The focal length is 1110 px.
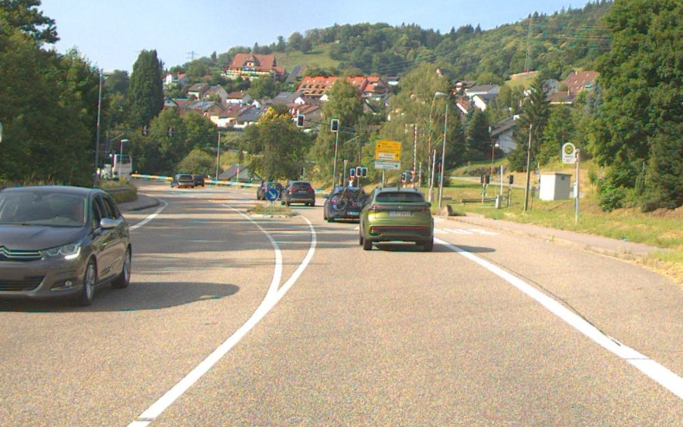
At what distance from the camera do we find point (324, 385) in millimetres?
8920

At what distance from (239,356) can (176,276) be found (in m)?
9.24

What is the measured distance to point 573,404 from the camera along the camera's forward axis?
8046 mm

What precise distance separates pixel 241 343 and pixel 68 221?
19.0ft

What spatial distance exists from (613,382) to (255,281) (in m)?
10.3

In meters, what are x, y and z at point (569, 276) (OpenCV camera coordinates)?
(4.12, 1.09, 19.85)

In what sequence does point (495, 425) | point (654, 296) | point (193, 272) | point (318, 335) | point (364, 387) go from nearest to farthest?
point (495, 425)
point (364, 387)
point (318, 335)
point (654, 296)
point (193, 272)

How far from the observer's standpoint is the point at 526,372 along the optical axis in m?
9.42

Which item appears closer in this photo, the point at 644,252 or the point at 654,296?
the point at 654,296

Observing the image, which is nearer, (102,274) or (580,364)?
(580,364)

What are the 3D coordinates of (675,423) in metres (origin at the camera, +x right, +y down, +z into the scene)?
(2.23, 1.35, 7.30)

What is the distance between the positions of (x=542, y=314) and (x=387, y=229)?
12409 millimetres

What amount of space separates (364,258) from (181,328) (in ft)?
38.8

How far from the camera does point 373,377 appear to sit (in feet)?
30.2

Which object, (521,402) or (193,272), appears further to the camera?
(193,272)

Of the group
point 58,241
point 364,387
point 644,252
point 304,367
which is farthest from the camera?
point 644,252

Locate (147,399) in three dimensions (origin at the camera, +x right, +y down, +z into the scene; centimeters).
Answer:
(-142, 130, 844)

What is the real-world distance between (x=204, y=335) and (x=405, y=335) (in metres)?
2.09

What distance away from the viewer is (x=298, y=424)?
736 cm

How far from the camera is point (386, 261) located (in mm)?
23159

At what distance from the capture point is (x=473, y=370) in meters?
9.62

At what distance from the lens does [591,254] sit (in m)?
26.8

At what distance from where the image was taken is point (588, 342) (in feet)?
37.0
